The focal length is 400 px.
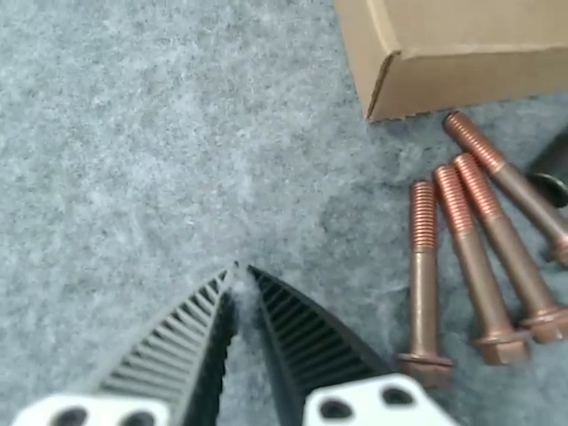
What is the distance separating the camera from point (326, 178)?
0.16 meters

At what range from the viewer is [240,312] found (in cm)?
12.4

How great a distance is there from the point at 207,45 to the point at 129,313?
119 mm

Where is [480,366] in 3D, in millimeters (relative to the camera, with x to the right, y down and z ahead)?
(70, 54, 144)

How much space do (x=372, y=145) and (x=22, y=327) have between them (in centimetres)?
15.4

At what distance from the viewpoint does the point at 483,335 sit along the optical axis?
142 millimetres

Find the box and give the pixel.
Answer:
[444,53]

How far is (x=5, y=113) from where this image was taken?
0.575 ft

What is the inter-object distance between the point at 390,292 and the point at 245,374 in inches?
2.39

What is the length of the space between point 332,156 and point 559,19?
11.1 cm

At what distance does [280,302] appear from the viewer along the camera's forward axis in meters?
0.11

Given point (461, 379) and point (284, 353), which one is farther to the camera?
point (461, 379)

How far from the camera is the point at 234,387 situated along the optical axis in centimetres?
13.7

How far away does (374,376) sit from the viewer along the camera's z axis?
0.08 m

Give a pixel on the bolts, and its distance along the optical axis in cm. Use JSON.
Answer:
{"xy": [484, 257], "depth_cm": 14.5}

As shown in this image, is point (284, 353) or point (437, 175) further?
point (437, 175)

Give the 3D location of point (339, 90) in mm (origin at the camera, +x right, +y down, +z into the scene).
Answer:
(24, -53, 172)

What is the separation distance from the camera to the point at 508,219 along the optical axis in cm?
14.9
